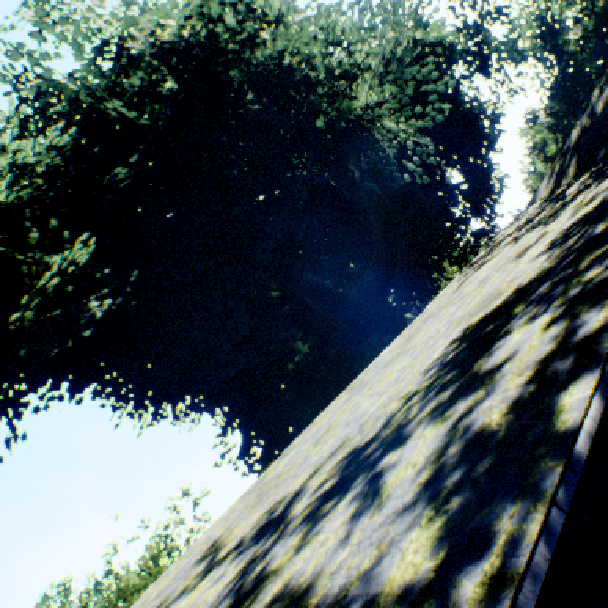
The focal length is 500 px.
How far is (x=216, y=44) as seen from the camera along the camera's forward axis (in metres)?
14.7

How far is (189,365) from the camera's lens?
23.8m

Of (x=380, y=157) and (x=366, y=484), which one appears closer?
(x=366, y=484)

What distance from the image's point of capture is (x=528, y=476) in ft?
7.40

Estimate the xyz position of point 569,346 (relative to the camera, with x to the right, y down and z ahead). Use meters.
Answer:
(1.73, 0.28, 3.10)

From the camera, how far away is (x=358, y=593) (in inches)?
105

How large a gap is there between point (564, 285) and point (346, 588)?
10.2ft

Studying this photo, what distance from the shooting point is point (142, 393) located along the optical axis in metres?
23.8

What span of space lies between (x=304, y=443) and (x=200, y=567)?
2.42m

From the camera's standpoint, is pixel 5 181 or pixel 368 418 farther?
pixel 5 181

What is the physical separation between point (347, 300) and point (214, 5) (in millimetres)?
12344

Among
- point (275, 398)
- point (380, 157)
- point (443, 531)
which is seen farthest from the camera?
point (275, 398)

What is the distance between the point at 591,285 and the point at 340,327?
796 inches

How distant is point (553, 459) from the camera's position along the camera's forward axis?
86.7 inches

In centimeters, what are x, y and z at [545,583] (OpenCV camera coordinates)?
(150, 169, 314)

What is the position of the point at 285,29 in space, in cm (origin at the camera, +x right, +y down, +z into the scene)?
(-61, -897, 1562)

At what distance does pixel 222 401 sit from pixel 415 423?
2048 centimetres

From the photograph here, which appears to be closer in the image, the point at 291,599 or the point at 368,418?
the point at 291,599

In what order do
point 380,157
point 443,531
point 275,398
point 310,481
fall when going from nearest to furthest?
point 443,531, point 310,481, point 380,157, point 275,398

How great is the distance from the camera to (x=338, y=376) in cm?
2089

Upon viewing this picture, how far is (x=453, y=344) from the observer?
5.94 metres

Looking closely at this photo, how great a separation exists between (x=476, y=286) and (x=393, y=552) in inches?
262

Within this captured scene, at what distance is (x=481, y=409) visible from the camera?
135 inches
